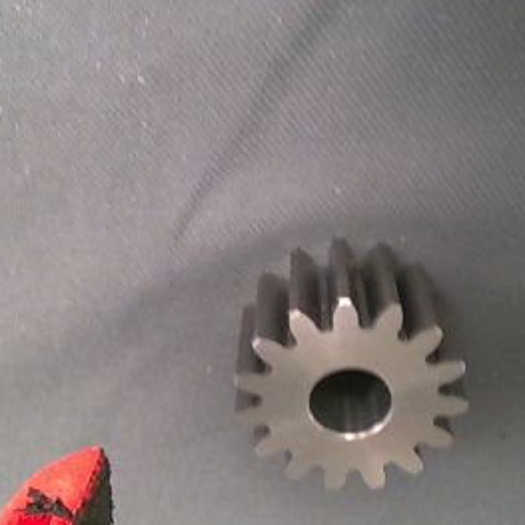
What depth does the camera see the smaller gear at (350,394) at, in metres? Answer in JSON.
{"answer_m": 0.15}
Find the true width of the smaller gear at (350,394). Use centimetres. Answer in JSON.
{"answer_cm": 4}
